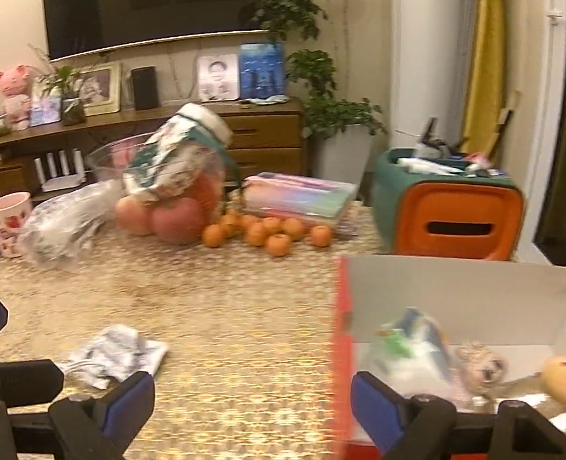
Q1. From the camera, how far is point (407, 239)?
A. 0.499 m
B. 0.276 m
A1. A. 0.499 m

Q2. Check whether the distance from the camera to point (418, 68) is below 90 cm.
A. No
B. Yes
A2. A. No

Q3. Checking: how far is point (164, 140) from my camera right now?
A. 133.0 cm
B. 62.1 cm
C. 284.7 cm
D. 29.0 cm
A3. B. 62.1 cm

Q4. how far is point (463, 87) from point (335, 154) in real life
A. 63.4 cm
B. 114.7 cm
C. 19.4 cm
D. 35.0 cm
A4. A. 63.4 cm

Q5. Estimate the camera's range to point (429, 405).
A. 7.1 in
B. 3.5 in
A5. B. 3.5 in

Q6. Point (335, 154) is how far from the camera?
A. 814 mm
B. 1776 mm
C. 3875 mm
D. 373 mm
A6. B. 1776 mm

